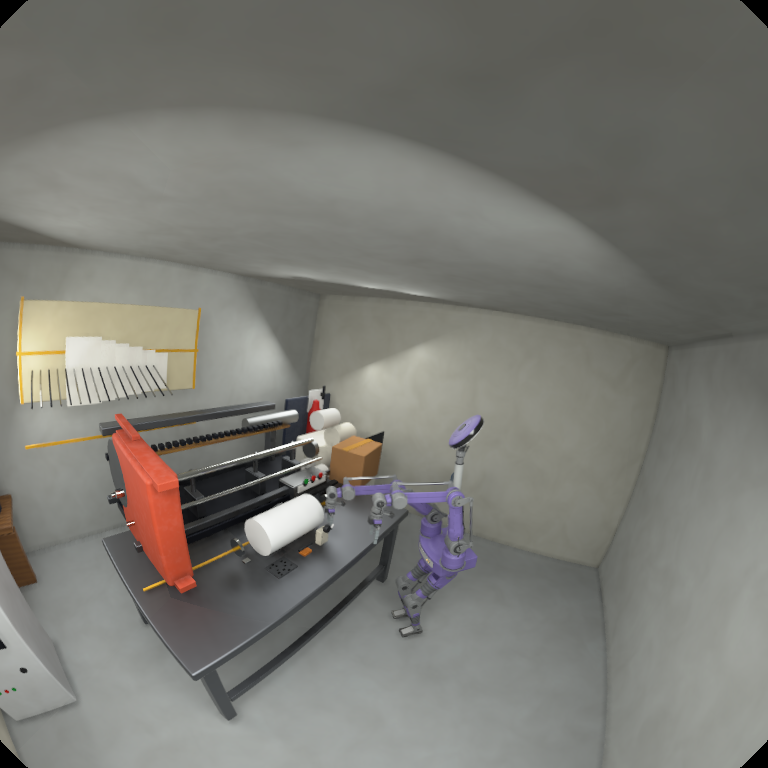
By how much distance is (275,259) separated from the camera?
2124 millimetres

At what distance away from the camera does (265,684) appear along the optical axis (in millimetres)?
1222

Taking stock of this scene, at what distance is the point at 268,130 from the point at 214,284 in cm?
270.4

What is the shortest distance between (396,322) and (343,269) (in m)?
1.506

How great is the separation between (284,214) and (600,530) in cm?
394.3

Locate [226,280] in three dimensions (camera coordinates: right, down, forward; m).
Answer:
(-1.649, -1.083, 2.903)

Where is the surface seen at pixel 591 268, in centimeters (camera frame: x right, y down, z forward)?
(91.3, -50.8, 111.8)

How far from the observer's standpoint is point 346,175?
78.6 centimetres

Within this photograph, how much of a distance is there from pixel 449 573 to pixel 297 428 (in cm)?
262.0

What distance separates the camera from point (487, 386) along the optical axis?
324.3cm

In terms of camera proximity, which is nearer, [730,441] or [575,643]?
[730,441]

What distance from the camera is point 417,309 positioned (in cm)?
357.4

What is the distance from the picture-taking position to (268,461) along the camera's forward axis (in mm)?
2745

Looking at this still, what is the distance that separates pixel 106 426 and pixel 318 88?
2118 mm

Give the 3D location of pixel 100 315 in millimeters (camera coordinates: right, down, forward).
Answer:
(-2049, -495, 1594)

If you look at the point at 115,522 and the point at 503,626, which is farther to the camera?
the point at 115,522

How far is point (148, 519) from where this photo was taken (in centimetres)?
102.6

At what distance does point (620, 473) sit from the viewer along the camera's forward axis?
2.558 m

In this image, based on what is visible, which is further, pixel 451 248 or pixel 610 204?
pixel 451 248

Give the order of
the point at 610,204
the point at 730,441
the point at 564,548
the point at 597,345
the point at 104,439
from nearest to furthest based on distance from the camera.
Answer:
the point at 610,204 → the point at 730,441 → the point at 104,439 → the point at 597,345 → the point at 564,548

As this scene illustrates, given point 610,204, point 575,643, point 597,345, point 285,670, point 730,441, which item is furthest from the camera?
point 597,345

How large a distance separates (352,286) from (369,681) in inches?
134.61

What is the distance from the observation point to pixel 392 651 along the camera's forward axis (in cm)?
169.0
